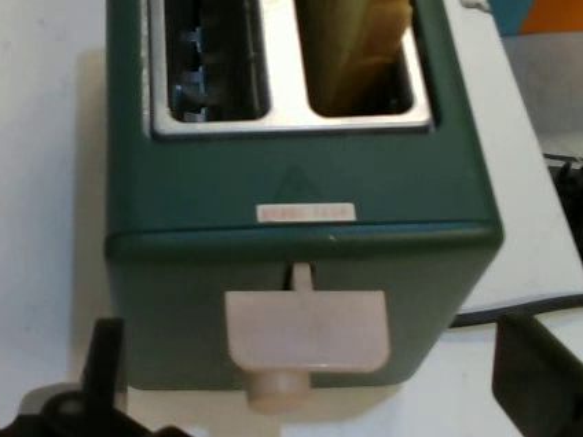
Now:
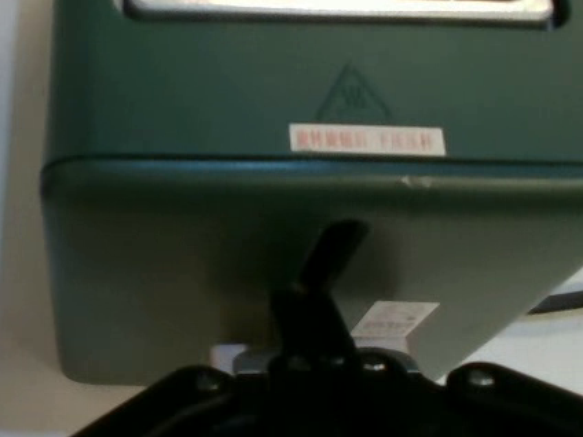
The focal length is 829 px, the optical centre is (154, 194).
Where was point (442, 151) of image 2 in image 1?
[353, 218]
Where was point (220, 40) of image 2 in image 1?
[213, 152]
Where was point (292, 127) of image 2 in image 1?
[258, 206]
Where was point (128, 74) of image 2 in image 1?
[155, 178]
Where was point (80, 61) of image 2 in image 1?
[125, 171]
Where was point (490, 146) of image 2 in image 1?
[385, 212]
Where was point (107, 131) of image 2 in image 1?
[144, 215]
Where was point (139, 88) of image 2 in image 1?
[162, 187]
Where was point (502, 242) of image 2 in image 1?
[405, 272]
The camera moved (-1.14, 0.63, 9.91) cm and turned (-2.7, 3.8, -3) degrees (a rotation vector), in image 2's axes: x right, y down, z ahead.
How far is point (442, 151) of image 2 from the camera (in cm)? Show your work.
Same point in image 1: (353, 218)
Lens distortion: small
Corrected for the turn = (353, 218) rotated by (2.7, -3.8, 3) degrees = (295, 188)
Shift in x = 295 − 442 = -147 px
Pixels from centre = 295 − 154 = 141 px
Depth = (focal length × move right − pixels from centre × move ahead) / shift = (829 × (-1.14) − 141 × 9.91) / (-147) = (-945.06 − 1397.31) / (-147) = -2342.37 / (-147) = 15.9 cm
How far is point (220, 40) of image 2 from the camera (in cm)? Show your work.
Same point in image 1: (213, 152)
Lens distortion: small
Corrected for the turn = (213, 152) rotated by (2.7, -3.8, 3) degrees = (161, 115)
Shift in y = 115 − 40 = 75 px
Pixels from centre = 115 − 194 = -79 px
Depth = (focal length × move down − pixels from centre × move ahead) / shift = (829 × 0.63 − (-79) × 9.91) / 75 = (522.27 − (-782.89)) / 75 = 1305.16 / 75 = 17.4 cm
